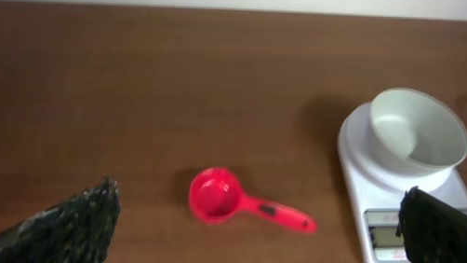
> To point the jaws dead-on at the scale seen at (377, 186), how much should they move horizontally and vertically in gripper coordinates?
Shift 14.0 centimetres to the right and 19.2 centimetres down.
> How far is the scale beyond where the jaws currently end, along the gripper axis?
21.4 centimetres ahead.
